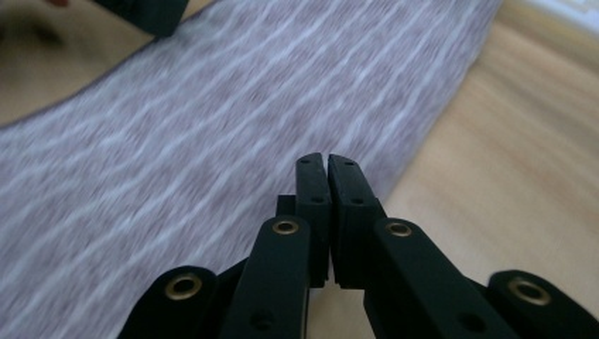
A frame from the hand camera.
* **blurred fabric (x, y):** (212, 127)
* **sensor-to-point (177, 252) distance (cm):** 9.8
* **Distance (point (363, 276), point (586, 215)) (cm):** 11.0
